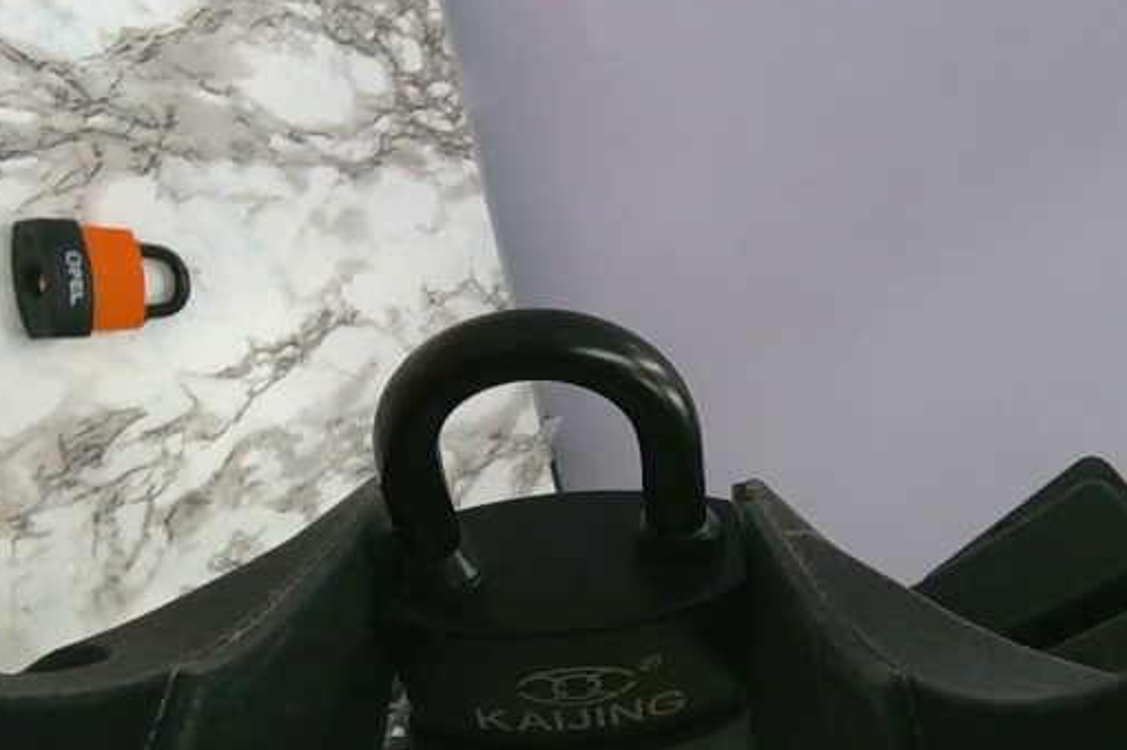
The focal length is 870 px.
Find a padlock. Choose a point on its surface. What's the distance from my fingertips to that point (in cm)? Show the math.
Where the fingertips would meet: pixel (573, 500), depth ≈ 14.9 cm
Padlock: pixel (80, 282), depth ≈ 33.1 cm
Forward = object depth - fingertip depth = 33.1 - 14.9 = 18.2 cm
Right of the fingertips ≈ -19.7 cm
Down from the fingertips ≈ -6.1 cm
Total distance = sqrt(forward^2 + right^2 + down^2) = sqrt(18.2^2 + (-19.7)^2 + (-6.1)^2) = 27.5 cm
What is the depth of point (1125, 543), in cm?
16.8
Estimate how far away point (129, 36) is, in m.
0.38
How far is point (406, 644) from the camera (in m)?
0.12
